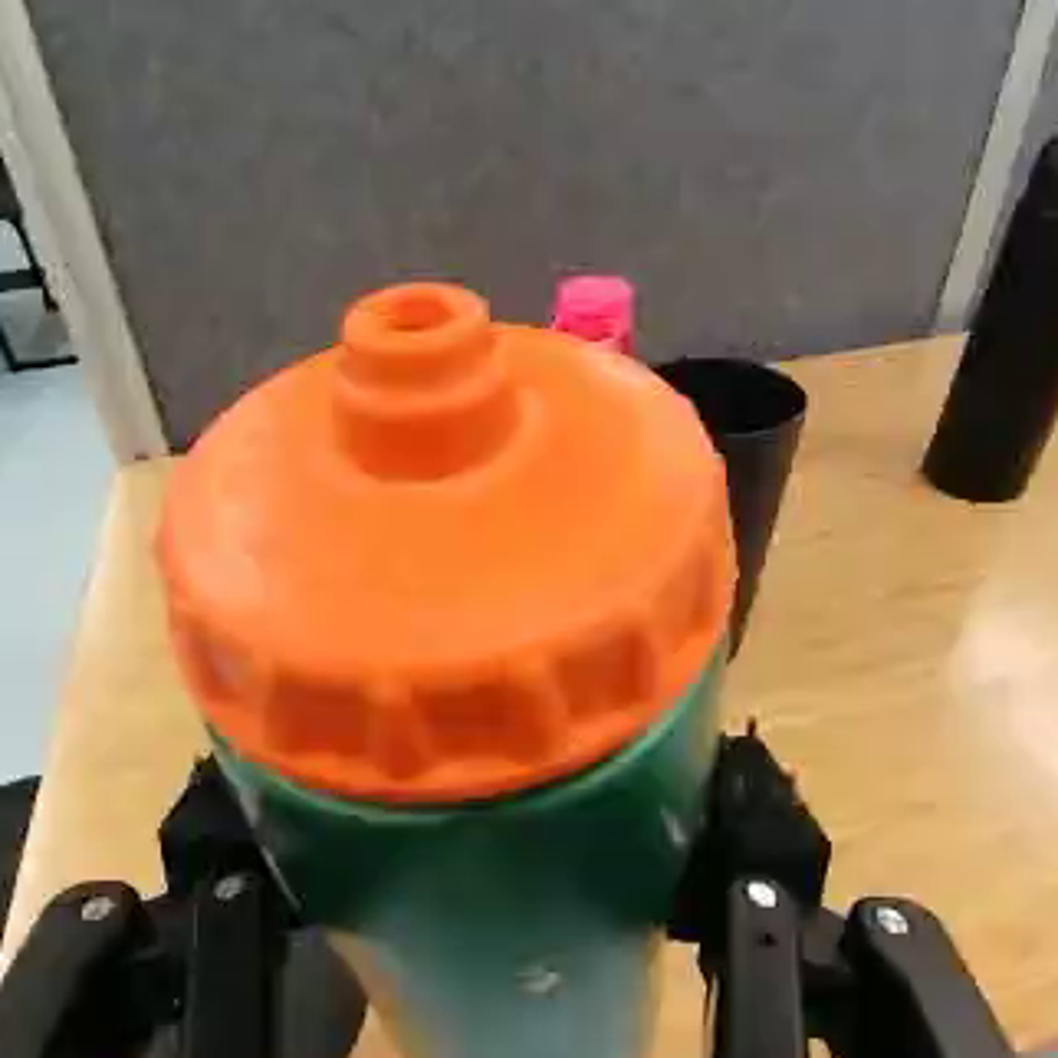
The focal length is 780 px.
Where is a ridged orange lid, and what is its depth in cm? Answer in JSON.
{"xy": [445, 550], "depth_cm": 7.7}
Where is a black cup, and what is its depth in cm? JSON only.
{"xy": [750, 445], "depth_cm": 36.0}
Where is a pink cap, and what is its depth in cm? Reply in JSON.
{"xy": [599, 303], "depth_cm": 49.9}
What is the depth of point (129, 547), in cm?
59.7
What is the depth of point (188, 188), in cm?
60.5
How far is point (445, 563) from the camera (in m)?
0.076
